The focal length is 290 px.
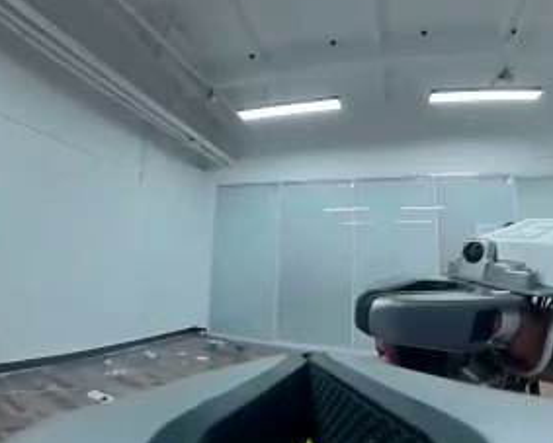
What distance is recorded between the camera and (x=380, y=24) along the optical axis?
2767 millimetres

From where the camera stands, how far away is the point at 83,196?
3141 mm

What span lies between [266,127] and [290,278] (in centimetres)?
250.7

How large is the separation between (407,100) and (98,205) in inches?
172.05

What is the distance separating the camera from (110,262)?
345.1 centimetres

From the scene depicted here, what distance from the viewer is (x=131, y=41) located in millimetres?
3065

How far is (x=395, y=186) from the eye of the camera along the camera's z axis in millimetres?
3841

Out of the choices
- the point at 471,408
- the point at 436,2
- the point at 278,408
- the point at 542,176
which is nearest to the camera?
the point at 471,408

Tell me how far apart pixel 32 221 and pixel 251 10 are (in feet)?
10.522

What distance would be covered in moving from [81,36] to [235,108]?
243.0 centimetres

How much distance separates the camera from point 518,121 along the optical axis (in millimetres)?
3348

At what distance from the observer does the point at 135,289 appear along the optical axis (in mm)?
3749

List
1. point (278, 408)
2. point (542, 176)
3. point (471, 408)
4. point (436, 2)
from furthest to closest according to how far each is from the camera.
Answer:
point (542, 176)
point (436, 2)
point (278, 408)
point (471, 408)

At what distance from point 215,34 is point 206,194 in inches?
104.36

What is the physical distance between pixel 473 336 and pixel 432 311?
0.029m

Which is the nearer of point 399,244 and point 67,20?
point 67,20

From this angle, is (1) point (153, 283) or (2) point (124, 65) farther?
(1) point (153, 283)

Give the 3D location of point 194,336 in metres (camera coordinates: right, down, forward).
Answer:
(-1.283, 1.787, 4.366)

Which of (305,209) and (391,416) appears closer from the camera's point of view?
(391,416)

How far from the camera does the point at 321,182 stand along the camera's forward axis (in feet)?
13.921

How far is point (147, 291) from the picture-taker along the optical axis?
3.907 meters

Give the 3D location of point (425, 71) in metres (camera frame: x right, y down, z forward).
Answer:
(1.854, -1.912, 3.206)

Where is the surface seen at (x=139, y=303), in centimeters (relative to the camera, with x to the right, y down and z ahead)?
(-186.3, 111.4, 378.4)
